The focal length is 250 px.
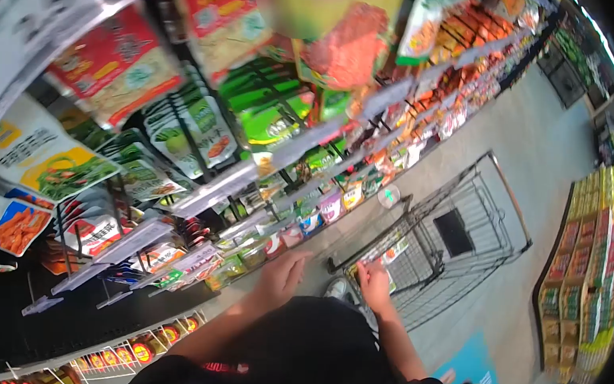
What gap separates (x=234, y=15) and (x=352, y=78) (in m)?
0.157

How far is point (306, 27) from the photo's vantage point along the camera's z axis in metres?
0.202

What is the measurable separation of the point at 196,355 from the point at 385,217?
1503 mm

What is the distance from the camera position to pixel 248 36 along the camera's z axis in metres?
0.180

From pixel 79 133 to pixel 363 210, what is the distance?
61.26 inches

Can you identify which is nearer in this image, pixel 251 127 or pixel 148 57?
pixel 148 57

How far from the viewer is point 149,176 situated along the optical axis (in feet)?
1.032

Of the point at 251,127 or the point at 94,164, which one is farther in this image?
the point at 251,127

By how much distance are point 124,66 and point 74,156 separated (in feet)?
0.298

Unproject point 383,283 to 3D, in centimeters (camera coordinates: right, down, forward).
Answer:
(19.1, 21.7, 54.3)

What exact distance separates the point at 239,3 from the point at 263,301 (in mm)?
426

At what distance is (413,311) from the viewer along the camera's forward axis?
0.870 meters

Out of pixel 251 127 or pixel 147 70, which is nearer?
pixel 147 70

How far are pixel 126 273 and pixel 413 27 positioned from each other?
0.718 m

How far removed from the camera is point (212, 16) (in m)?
0.138

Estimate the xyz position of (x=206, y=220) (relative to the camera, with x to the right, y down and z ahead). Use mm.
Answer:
(-363, 104, 833)

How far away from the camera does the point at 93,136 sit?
0.605 feet

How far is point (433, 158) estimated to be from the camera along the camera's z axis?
167.4 cm

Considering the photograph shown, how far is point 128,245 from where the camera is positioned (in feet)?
0.700

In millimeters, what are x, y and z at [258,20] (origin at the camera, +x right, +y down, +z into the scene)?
(-36, -153, 176)

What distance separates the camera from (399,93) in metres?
0.306
